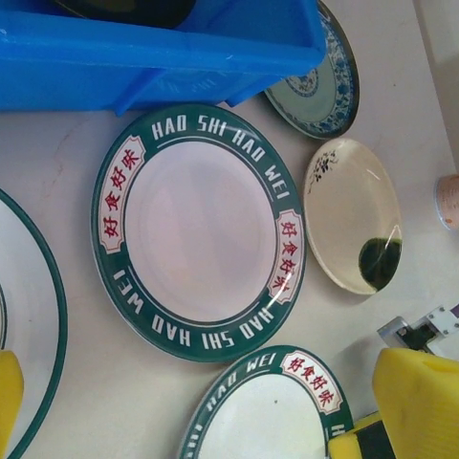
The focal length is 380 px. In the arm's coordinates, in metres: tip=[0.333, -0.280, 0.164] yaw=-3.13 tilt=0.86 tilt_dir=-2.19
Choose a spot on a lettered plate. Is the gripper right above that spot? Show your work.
Lettered plate: at (200, 233)
Spot straight below the gripper: (61, 338)
Gap right in the image ≈ 0.098 m
Gap up in the image ≈ 0.068 m
Image right, in the arm's axes = (cos(yaw), sin(yaw)) = (cos(-3.13), sin(-3.13)) = (-1.000, -0.012)
Image up, in the arm's axes = (-sin(yaw), cos(yaw)) = (0.012, -1.000)
Move = gap right * image right + gap up * image up = 0.098 * (-1.000, -0.012) + 0.068 * (0.012, -1.000) = (-0.097, -0.069) m
Target = tip + move = (0.333, -0.280) + (-0.097, -0.069) = (0.236, -0.349) m
Length of the move = sqrt((-0.097)^2 + (-0.069)^2) = 0.119 m
Lined up (within 0.02 m)? 0.119 >= 0.02, so no
